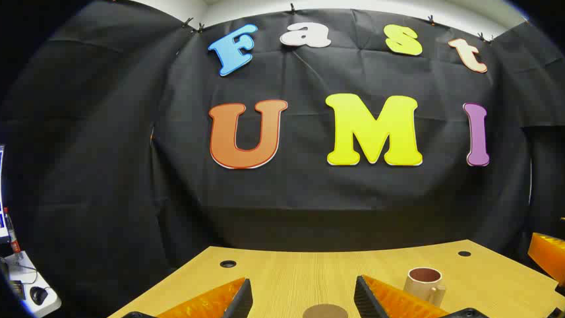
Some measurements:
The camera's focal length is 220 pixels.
depth at the cup at (425, 284): 0.24 m
depth at the round coaster at (325, 316): 0.29 m
depth at the point at (338, 55): 0.75 m
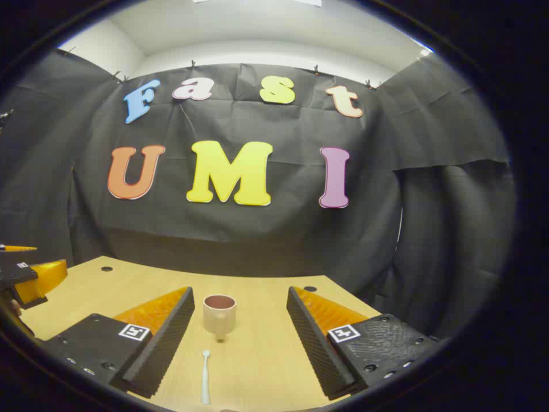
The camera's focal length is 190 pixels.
depth at the point at (182, 87): 0.76 m
depth at the point at (162, 138): 0.72 m
depth at the point at (341, 285): 0.78 m
